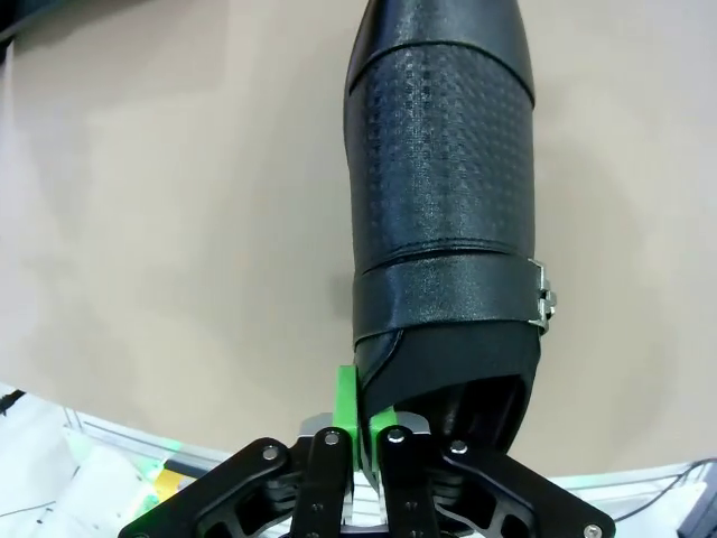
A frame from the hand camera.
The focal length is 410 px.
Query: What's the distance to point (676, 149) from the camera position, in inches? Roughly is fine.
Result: Estimated at 7in.
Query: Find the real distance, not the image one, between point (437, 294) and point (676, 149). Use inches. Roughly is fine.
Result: 7in
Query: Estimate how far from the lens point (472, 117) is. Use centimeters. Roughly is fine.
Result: 12cm or so.
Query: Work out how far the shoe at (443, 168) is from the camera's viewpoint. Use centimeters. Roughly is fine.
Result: That's 12cm.
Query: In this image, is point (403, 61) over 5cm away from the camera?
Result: Yes.
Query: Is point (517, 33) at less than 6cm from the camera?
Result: No.
